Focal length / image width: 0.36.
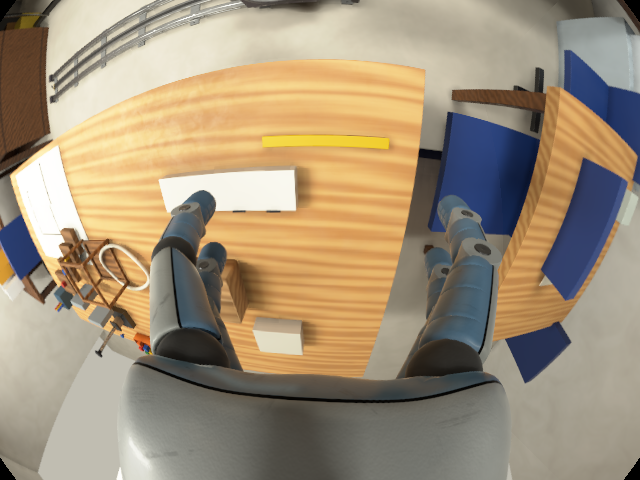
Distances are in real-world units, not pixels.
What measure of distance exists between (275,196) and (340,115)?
0.21m

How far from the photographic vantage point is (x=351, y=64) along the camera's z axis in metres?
0.36

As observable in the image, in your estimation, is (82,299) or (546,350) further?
(546,350)

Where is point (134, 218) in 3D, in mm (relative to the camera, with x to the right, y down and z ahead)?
(-574, -66, 560)

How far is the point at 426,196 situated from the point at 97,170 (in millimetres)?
1570

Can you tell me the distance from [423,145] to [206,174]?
112.6 cm

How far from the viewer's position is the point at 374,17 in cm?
76.5

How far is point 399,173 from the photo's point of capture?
473 mm

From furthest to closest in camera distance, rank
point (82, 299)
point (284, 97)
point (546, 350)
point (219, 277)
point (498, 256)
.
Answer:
point (546, 350), point (82, 299), point (284, 97), point (219, 277), point (498, 256)

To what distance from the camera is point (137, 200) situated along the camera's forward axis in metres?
0.53

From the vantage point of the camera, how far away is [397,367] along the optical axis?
2429mm

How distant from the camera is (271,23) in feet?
2.63

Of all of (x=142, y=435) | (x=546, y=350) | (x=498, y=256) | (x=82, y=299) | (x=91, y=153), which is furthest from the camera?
(x=546, y=350)

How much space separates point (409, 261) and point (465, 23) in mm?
1597

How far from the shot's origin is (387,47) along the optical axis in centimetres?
85.5

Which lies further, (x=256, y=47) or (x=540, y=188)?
(x=256, y=47)

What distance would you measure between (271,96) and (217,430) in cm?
49.4

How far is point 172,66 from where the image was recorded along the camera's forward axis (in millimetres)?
890

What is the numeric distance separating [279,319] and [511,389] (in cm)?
301.6

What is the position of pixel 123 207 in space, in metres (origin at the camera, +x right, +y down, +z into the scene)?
(-0.611, -0.101, 0.540)

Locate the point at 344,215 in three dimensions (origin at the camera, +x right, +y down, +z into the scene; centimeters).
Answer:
(5.7, -5.7, 53.5)

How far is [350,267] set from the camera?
2.025 ft
